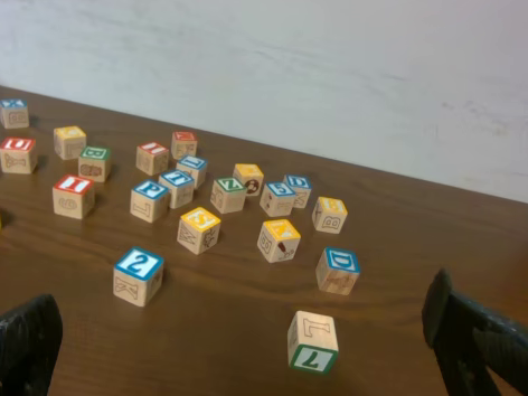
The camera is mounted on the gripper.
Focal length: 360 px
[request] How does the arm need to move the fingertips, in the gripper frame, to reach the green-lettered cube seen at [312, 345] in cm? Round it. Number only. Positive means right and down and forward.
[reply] 5, 14, 12
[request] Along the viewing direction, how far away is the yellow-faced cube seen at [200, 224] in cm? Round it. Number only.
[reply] 35
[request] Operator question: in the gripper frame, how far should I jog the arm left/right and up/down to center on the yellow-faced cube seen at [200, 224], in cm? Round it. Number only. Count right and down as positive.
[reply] -4, 10
